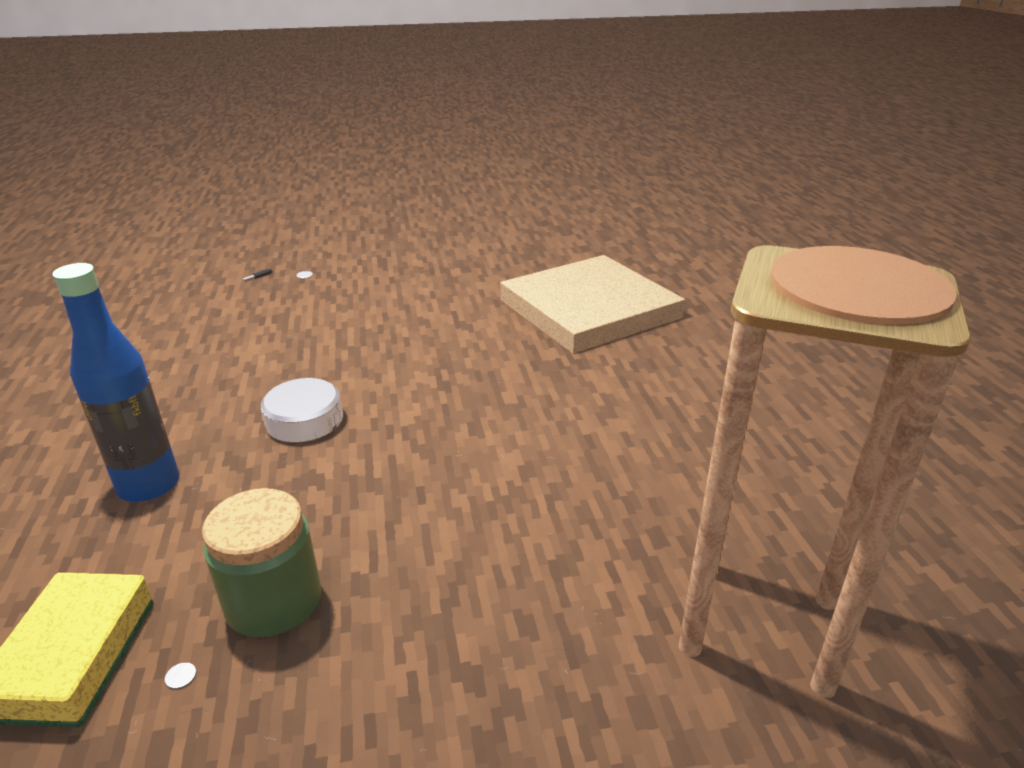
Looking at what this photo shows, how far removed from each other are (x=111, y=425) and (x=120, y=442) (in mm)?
20

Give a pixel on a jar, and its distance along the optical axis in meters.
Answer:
(261, 562), 0.544 meters

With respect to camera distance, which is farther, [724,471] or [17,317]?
[17,317]

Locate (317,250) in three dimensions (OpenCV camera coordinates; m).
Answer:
(-0.331, -0.227, 1.256)

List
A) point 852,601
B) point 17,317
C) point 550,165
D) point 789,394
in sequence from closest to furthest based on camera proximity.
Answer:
point 852,601
point 789,394
point 17,317
point 550,165

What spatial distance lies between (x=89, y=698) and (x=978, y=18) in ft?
15.59

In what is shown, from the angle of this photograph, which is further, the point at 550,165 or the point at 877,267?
the point at 550,165

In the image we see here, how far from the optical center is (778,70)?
8.617ft

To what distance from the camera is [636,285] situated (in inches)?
41.64

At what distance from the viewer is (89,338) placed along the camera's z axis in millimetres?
638

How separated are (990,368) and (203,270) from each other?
113.7 cm

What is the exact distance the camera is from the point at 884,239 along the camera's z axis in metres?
1.28

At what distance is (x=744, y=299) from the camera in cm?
42.2

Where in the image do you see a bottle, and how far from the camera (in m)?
(115,392), 0.657 m

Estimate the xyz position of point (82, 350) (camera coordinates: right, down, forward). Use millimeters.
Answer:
(-373, -29, 640)

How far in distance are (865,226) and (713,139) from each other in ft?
2.04

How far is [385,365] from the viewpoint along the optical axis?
93.5 centimetres

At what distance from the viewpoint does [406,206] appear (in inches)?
56.74

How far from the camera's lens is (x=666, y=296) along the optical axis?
102.7cm
